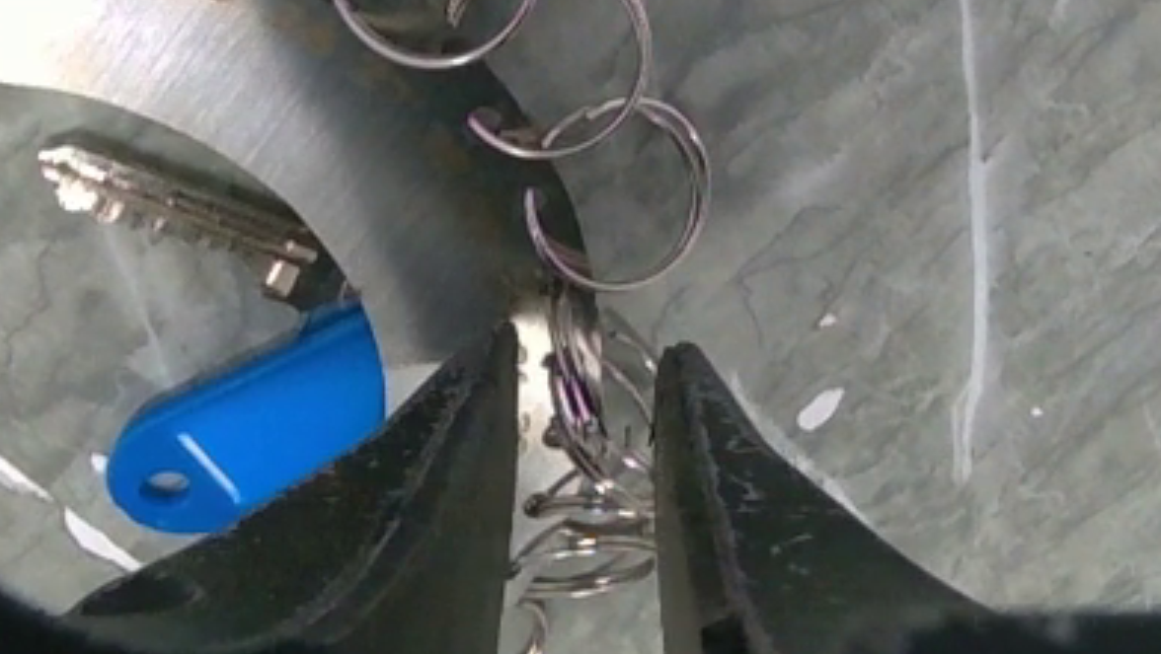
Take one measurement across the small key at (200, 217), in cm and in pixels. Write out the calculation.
Physical span ≈ 3.5 cm
Endpoints: (44, 151), (341, 278)
Apparent span = √((341 − 44)² + (278 − 151)²) = 323 px
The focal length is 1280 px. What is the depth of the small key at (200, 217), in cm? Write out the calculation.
Distance = focal length × physical span / apparent span = 1280 × 3.5 / 323 = 13.9 cm
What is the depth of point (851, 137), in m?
0.165
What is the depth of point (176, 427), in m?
0.151
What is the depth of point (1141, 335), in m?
0.198
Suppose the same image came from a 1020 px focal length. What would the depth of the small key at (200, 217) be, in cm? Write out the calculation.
Distance = focal length × physical span / apparent span = 1020 × 3.5 / 323 = 11.1 cm
